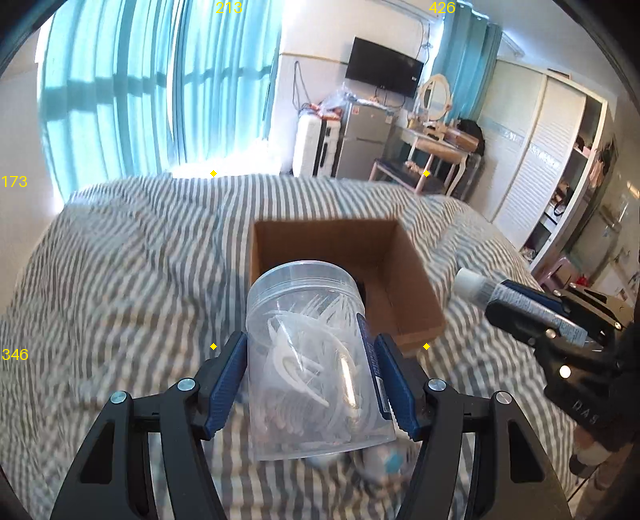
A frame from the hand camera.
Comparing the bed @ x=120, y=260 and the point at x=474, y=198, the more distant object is the point at x=474, y=198.
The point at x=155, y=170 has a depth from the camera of 1.43 m.
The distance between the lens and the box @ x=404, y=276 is 0.34 m.
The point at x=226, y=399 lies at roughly 0.08 m from the camera.
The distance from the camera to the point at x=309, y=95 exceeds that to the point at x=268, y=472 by 1.56 m.
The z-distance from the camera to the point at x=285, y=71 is 1.56 m.
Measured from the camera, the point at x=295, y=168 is 2.06 m away.
